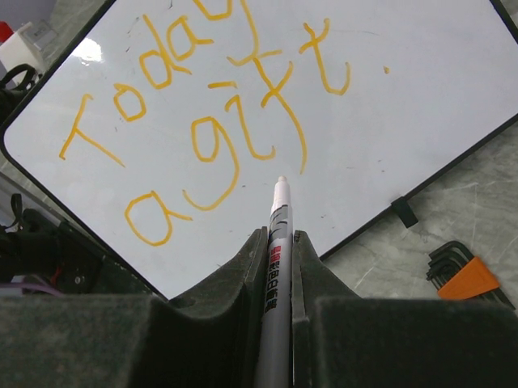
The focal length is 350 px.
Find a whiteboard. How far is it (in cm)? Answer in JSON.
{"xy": [161, 129], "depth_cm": 32.0}
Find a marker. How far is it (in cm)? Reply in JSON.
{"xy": [273, 355], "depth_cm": 8.1}
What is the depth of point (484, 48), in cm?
28.4
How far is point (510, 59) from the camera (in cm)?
28.6
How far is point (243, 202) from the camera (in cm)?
33.9
